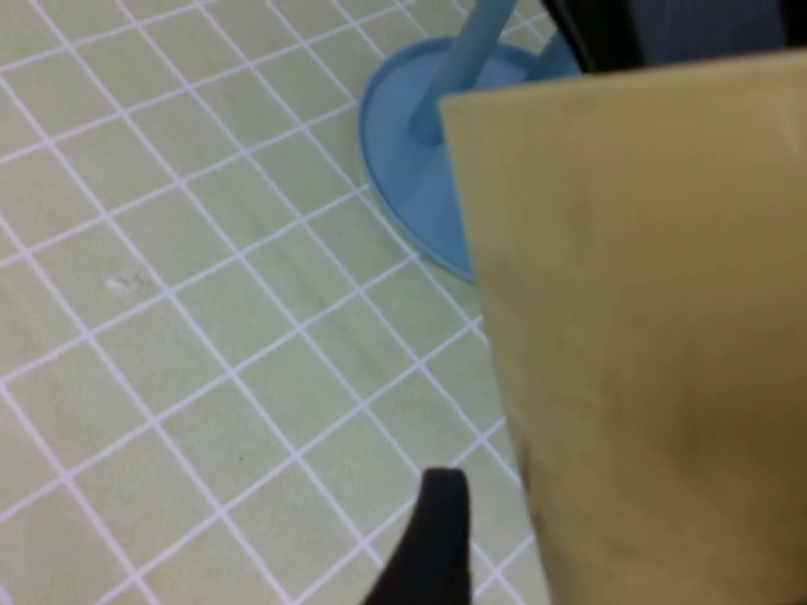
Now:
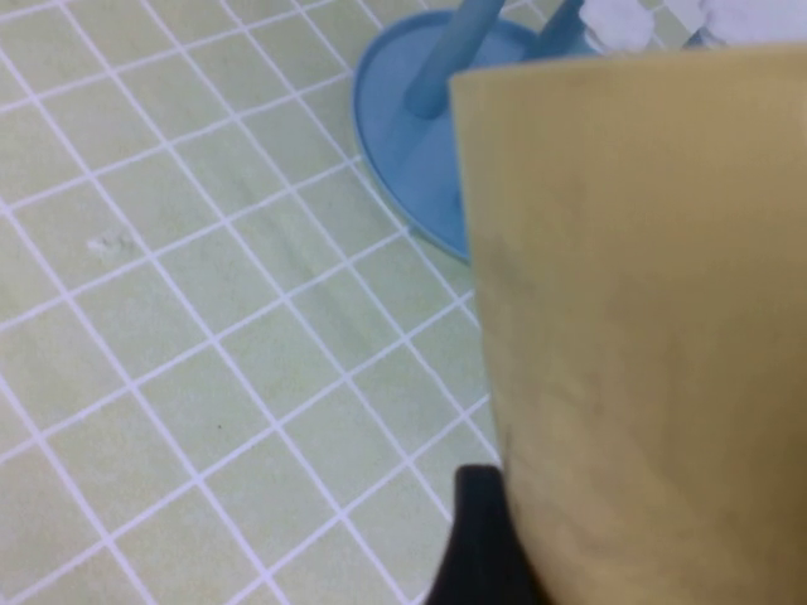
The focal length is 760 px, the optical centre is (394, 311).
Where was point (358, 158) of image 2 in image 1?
[366, 186]
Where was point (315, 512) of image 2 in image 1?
[338, 541]
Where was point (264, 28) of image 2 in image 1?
[269, 63]
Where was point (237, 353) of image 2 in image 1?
[255, 385]
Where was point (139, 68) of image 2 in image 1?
[149, 108]
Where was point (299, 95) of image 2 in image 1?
[306, 127]
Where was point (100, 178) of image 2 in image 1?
[115, 218]
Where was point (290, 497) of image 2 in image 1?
[313, 526]
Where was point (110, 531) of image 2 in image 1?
[137, 567]
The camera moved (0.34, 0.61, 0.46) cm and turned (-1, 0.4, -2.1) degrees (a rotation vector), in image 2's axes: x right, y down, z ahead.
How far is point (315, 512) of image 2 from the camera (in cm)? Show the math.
Match in image 1: (338, 541)
Lens distortion: small
With the camera's turn undone = (338, 541) rotated by (1, -0.4, 2.1) degrees = (325, 524)
Parallax in y = 524 - 512 = 12 px
Pixels from centre = 524 - 311 = 213 px
Depth = (focal length · move down - pixels from centre · move ahead) / parallax = (760 · 0.61 - 213 · 0.46) / 12 = (463.6 - 97.98) / 12 = 365.62 / 12 = 30.5 cm
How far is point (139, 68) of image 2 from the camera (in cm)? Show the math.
Match in image 1: (149, 108)
Lens distortion: small
With the camera's turn undone = (149, 108) rotated by (1, -0.4, 2.1) degrees = (150, 84)
Parallax in y = 84 - 68 = 16 px
Pixels from centre = 84 - 311 = -227 px
Depth = (focal length · move down - pixels from centre · move ahead) / parallax = (760 · 0.61 - (-227) · 0.46) / 16 = (463.6 - (-104.42)) / 16 = 568.02 / 16 = 35.5 cm
